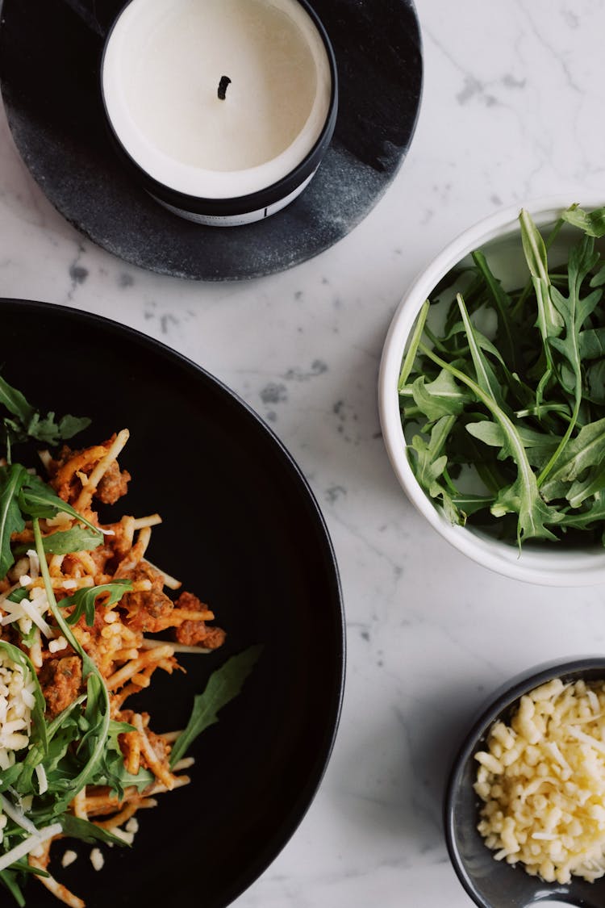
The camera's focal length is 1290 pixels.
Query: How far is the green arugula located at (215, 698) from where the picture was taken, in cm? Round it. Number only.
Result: 50
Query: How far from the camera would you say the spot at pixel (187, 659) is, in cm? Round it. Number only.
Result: 50
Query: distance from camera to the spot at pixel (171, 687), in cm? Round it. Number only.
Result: 50
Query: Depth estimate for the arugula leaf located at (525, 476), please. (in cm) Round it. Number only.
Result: 45
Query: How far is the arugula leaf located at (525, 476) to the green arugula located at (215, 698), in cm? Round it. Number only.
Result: 15
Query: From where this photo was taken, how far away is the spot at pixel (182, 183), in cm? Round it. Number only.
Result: 46
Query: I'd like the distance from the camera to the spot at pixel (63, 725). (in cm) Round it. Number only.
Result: 46
